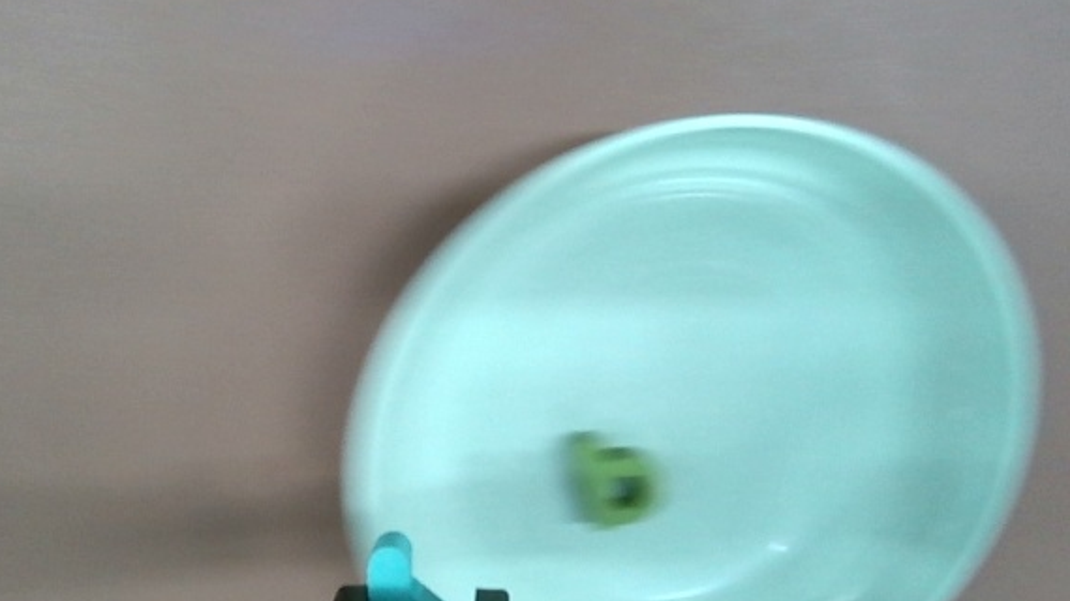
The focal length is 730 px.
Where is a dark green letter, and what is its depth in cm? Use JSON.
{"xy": [614, 477], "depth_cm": 22.6}
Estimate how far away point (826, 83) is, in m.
0.202
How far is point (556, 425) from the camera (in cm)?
22.1
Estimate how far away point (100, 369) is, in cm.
20.4
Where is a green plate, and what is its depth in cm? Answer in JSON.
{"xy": [922, 292], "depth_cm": 21.0}
